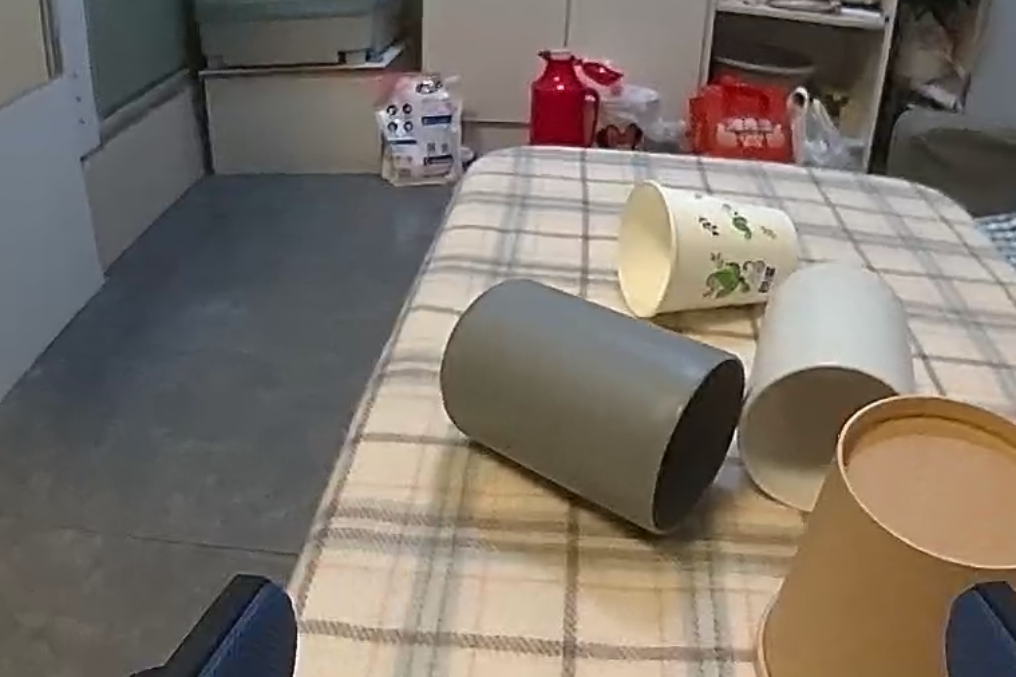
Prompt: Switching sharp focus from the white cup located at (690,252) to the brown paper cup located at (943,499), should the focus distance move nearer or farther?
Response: nearer

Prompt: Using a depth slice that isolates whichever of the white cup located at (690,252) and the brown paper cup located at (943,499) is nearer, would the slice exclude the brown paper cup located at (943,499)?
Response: no

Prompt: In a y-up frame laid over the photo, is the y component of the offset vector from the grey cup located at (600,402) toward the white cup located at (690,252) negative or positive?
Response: positive

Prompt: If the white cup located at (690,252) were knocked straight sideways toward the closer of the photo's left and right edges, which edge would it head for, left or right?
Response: right

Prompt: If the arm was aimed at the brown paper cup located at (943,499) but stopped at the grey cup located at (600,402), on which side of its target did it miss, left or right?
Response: left

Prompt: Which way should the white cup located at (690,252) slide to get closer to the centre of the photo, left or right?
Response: left

